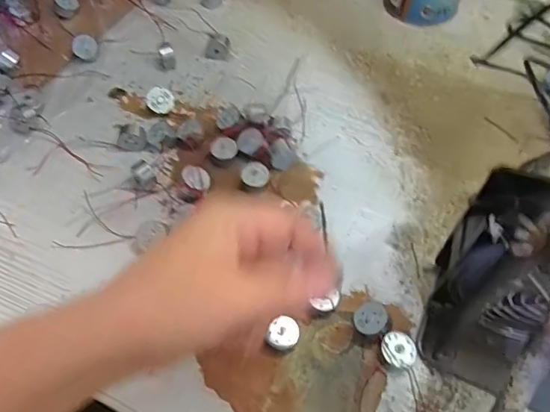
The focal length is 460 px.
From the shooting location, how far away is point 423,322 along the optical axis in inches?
13.00

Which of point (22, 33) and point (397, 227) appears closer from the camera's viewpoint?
point (397, 227)

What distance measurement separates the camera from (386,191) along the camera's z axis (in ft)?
1.294

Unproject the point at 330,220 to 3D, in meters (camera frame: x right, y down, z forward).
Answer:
(0.045, 0.012, 0.378)

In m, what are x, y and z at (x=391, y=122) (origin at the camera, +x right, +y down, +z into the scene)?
(0.111, -0.079, 0.438)

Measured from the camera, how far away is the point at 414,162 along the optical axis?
0.411 m

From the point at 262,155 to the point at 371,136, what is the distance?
10.5 centimetres

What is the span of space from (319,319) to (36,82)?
1.153 feet

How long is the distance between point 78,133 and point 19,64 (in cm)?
10.1

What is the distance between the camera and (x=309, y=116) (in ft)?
1.430

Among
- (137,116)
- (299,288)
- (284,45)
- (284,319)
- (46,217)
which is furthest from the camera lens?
(284,45)

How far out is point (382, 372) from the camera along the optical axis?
31.2 cm

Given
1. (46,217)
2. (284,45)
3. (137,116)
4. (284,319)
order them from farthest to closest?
(284,45)
(137,116)
(46,217)
(284,319)

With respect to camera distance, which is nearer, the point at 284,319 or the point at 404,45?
the point at 284,319

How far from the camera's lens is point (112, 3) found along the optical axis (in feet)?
1.709

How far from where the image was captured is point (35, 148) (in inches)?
16.05

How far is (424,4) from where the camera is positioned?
0.500 metres

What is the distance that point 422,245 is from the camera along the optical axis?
36.4 centimetres

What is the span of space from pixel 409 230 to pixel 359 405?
14.2cm

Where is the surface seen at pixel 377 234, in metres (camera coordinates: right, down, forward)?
(0.082, 0.023, 0.371)

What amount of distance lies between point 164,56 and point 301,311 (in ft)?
0.946

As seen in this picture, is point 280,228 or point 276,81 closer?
point 280,228

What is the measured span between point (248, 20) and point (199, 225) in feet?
1.214
